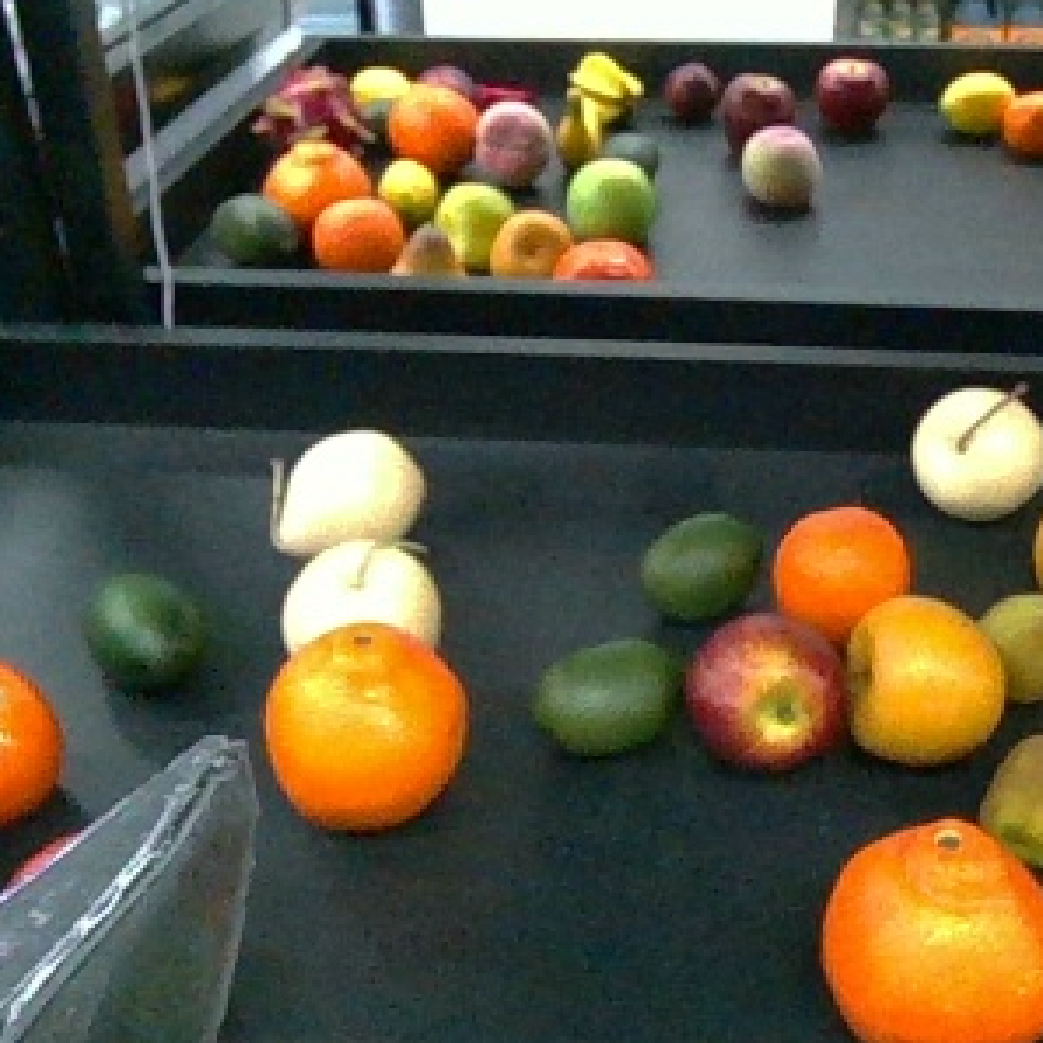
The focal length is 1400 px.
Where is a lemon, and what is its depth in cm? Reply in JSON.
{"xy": [971, 99], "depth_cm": 152.7}
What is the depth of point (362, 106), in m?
1.548
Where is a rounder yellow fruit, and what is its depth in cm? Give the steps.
Position in the image: (925, 673)
Endpoints: (927, 596), (927, 764)
Span in pixels = 764 - 596 = 168 px
Actual span ≈ 8.4 cm
Distance from the camera = focal length × actual span / span in pixels = 1400 × 8.4 / 168 = 70.0 cm
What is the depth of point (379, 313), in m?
1.042
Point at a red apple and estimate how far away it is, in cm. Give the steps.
Position in the image: (761, 684)
Endpoints: (684, 693), (845, 693)
Span in pixels = 845 - 684 = 161 px
Actual span ≈ 8.0 cm
Distance from the camera = focal length × actual span / span in pixels = 1400 × 8.0 / 161 = 69.6 cm
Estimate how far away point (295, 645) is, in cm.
73.0
